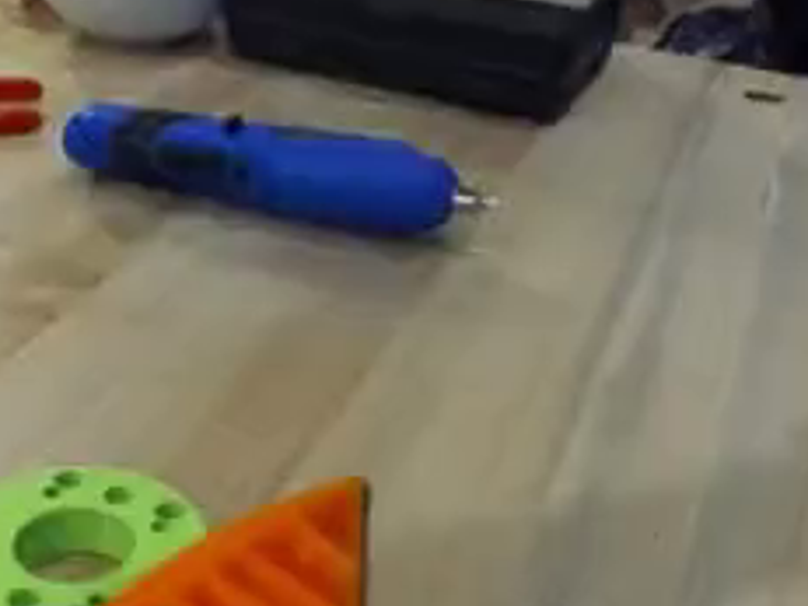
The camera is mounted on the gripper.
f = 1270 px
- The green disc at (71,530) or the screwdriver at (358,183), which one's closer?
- The green disc
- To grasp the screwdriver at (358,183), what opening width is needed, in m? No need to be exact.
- 0.04 meters
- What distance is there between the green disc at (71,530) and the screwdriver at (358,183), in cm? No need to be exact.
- 27 centimeters
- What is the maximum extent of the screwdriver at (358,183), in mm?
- 224 millimeters
